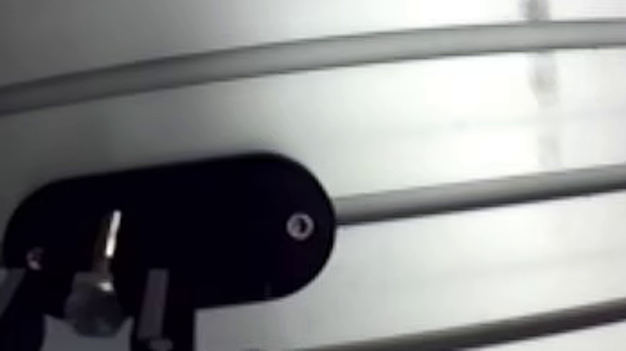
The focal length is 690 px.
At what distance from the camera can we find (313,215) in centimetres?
20.6

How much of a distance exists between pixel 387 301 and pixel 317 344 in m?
0.03

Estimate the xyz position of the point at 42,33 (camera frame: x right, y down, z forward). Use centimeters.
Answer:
(-8.2, -4.5, 19.7)

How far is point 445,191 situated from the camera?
0.742ft

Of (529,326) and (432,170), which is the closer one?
(432,170)

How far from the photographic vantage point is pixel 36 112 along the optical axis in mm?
202

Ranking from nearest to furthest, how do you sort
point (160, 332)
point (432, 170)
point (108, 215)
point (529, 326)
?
point (160, 332) < point (108, 215) < point (432, 170) < point (529, 326)

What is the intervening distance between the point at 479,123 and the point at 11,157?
0.490 ft

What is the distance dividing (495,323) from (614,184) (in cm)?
6.6

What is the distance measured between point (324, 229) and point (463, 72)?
6.6cm

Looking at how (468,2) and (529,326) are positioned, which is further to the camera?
(529,326)

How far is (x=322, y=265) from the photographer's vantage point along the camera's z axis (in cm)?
20.9

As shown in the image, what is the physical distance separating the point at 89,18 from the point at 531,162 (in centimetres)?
14.8

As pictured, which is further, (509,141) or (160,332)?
(509,141)

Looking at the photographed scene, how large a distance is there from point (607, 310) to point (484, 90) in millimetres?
98

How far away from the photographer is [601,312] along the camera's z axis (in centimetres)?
24.1

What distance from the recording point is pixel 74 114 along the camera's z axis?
203mm

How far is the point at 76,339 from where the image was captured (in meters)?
0.22

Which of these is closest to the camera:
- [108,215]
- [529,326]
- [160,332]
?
[160,332]

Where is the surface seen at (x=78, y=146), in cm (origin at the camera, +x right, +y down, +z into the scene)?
(-7.2, -1.0, 20.5)

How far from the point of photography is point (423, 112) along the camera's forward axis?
0.705ft

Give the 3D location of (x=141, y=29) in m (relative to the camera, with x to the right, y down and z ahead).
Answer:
(-0.051, -0.045, 0.201)

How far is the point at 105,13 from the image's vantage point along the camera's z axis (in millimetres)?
199
